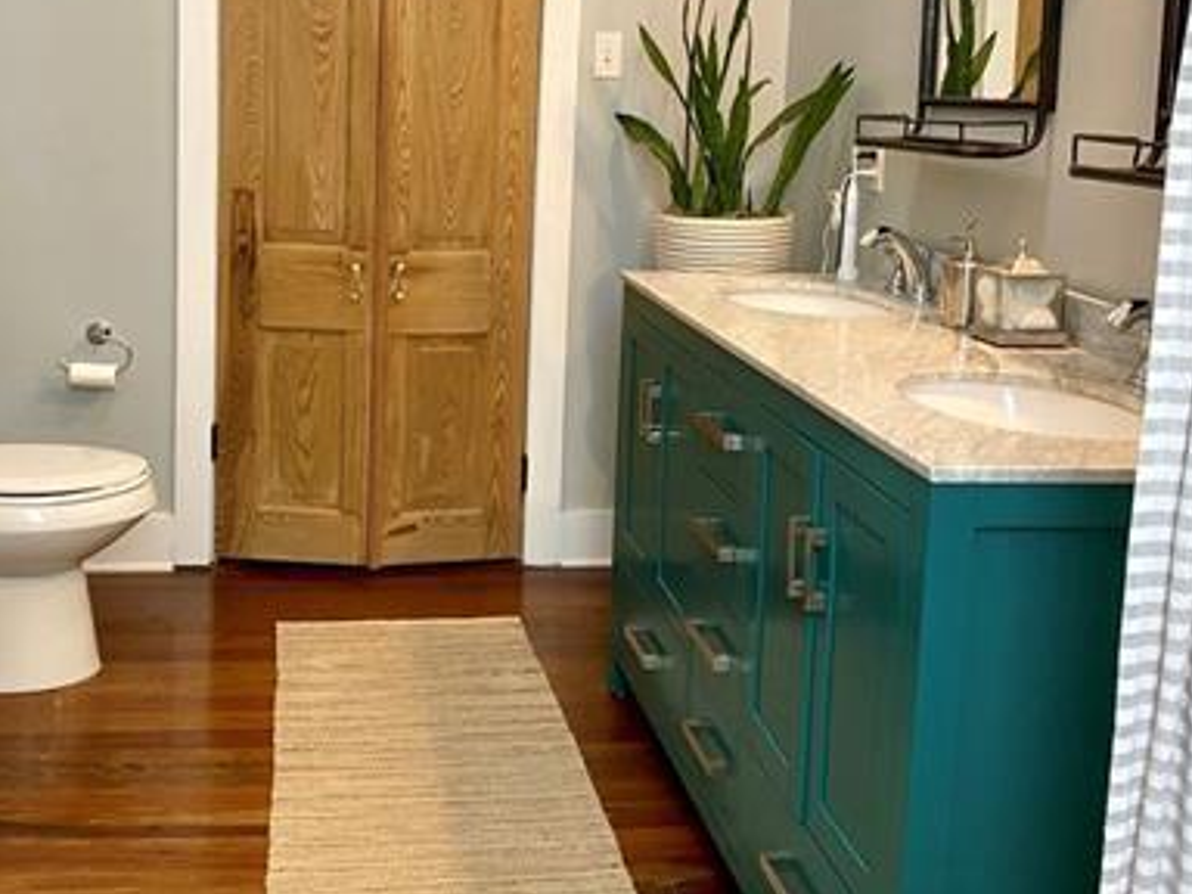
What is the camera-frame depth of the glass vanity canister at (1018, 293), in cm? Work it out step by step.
Opposite edges: (1023, 240), (1023, 346)
Physical size parallel to the image plane ≈ 16.8 cm
Size in the image = 346 − 240 = 106 px
Focal length ≈ 1420 px
Depth = focal length × physical size ÷ size in the image = 1420 × 16.8 ÷ 106 = 225.1 cm
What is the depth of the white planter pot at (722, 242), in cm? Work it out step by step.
Opposite edges: (651, 241), (792, 246)
Physical size parallel to the image plane ≈ 32.0 cm
Size in the image = √((792 − 651)² + (246 − 241)²) = 141 px
Depth = focal length × physical size ÷ size in the image = 1420 × 32.0 ÷ 141 = 322.3 cm
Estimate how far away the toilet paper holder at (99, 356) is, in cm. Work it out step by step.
Opposite edges: (112, 324), (72, 389)
Physical size parallel to the image plane ≈ 18.7 cm
Size in the image = √((112 − 72)² + (389 − 324)²) = 76 px
Depth = focal length × physical size ÷ size in the image = 1420 × 18.7 ÷ 76 = 349.4 cm
